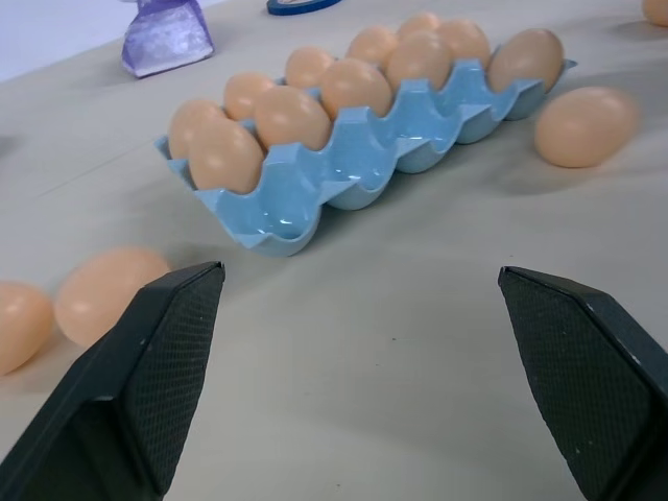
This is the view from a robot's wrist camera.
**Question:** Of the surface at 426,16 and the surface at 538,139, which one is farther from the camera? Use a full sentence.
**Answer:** Between the surface at 538,139 and the surface at 426,16, the one lying at greater depth is the surface at 426,16.

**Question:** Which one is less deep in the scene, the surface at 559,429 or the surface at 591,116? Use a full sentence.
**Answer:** Comparing how far the surface at 559,429 and the surface at 591,116 are from the camera, the nearer is the surface at 559,429.

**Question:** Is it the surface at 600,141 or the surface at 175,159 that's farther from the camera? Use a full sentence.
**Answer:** From the camera's viewpoint, the farther of the surface at 600,141 and the surface at 175,159 is the surface at 175,159.

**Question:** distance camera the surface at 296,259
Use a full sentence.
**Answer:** The range from the camera to the surface at 296,259 is 0.221 metres.

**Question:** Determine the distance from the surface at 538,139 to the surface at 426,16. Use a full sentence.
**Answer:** The estimated distance from the surface at 426,16 to the surface at 538,139 is 0.145 metres.

